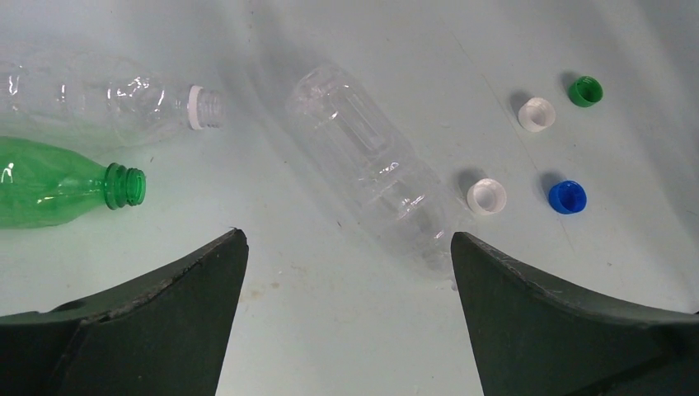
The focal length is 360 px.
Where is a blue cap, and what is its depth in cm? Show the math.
Location: (566, 195)
Edge pixels: (548, 197), (586, 197)
Size in pixels = 586 - 548 = 38 px
Real size ≈ 3.5 cm
Distance = focal length · real size / size in pixels = 360 · 3.5 / 38 = 33.2 cm
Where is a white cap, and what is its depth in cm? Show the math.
Location: (537, 111)
Edge pixels: (524, 128), (549, 102)
Size in pixels = √((549 - 524)² + (128 - 102)²) = 36 px
Real size ≈ 3.6 cm
Distance = focal length · real size / size in pixels = 360 · 3.6 / 36 = 36.0 cm
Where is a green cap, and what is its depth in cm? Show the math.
Location: (586, 92)
Edge pixels: (575, 81), (596, 102)
Size in pixels = √((596 - 575)² + (102 - 81)²) = 30 px
Real size ≈ 3.0 cm
Distance = focal length · real size / size in pixels = 360 · 3.0 / 30 = 36.0 cm
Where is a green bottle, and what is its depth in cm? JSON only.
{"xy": [57, 185], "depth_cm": 22.1}
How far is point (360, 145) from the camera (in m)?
0.31
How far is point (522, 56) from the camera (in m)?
0.36
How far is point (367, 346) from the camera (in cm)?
27.0
